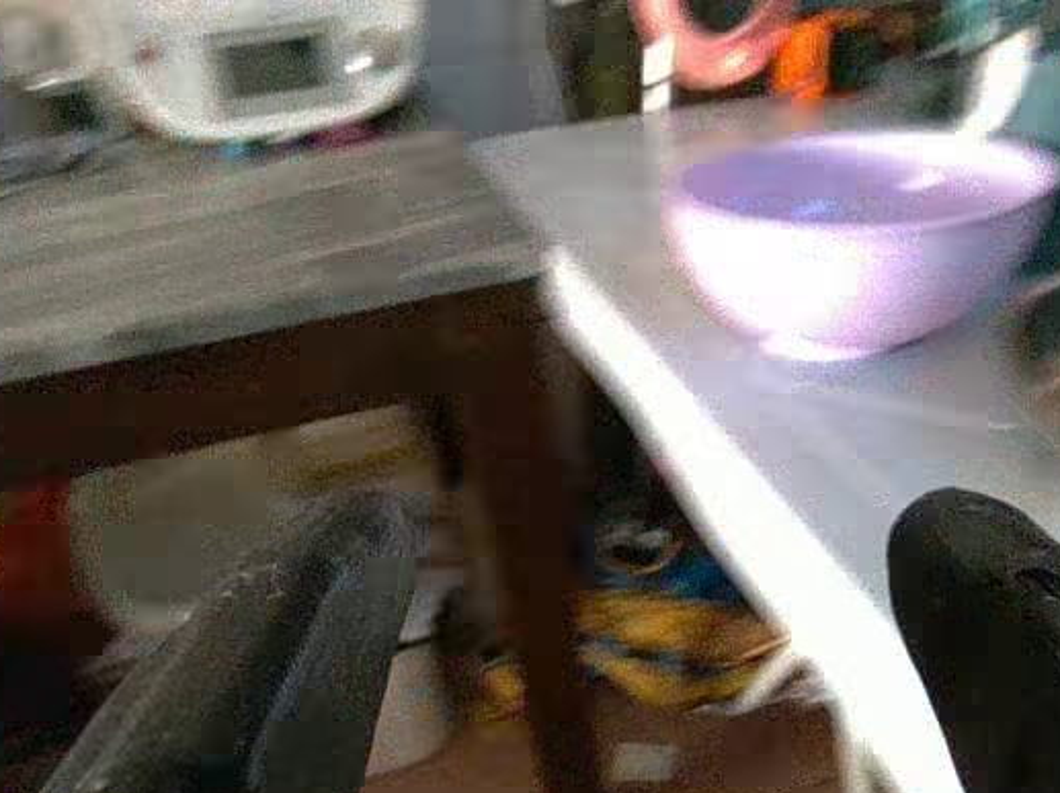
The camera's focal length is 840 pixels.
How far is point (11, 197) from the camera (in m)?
0.727
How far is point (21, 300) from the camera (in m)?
0.492
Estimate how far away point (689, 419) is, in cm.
31.4
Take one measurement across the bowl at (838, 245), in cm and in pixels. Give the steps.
Real span ~ 12.8 cm
Opposite edges: (673, 245), (1032, 245)
Apparent span = 1032 - 673 = 359 px
